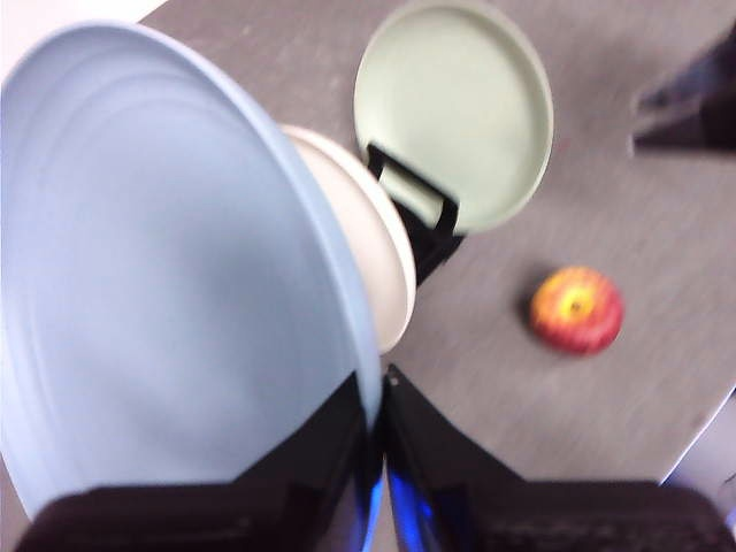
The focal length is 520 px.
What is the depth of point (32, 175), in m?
0.197
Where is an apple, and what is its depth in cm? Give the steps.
Position in the image: (576, 315)
Edge pixels: (559, 348), (597, 271)
Span in the image = √((597 - 559)² + (348 - 271)²) = 86 px
Actual span ≈ 6.9 cm
Distance = focal length · actual span / span in the image = 520 · 6.9 / 86 = 41.7 cm
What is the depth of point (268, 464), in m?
0.084
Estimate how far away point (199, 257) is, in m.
0.178
